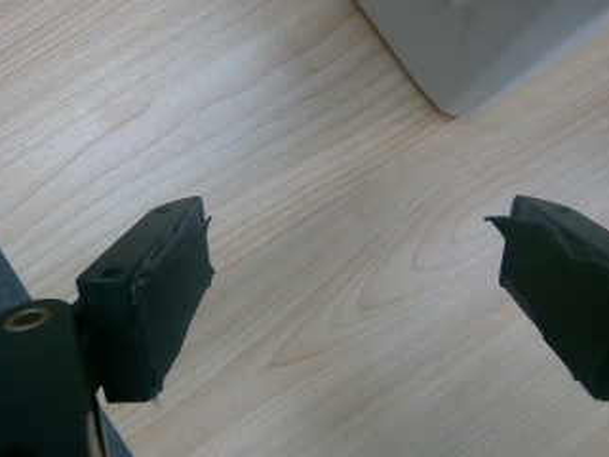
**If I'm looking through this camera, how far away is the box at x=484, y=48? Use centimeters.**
13.7 cm.

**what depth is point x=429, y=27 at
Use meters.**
0.157 m.

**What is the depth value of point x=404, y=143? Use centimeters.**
19.4 cm.

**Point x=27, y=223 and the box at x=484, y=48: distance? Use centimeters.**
20.1 cm.

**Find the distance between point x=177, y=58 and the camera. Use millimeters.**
196 mm.

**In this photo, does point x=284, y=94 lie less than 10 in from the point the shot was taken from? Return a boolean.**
True

